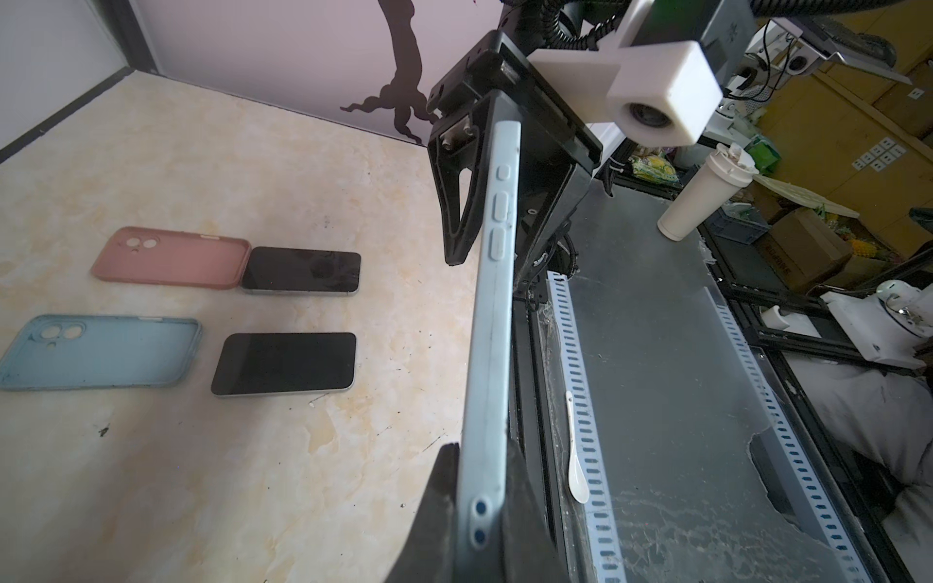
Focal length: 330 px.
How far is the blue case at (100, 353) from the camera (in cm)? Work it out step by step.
True size ≈ 7.8 cm
Opposite edges: (100, 316), (101, 387)
Apparent size = √((101 - 100)² + (387 - 316)²) = 71 px
Distance = focal length · true size / apparent size = 330 · 7.8 / 71 = 36.3 cm
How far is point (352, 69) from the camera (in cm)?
66.9
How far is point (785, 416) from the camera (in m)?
0.549
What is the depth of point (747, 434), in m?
0.507
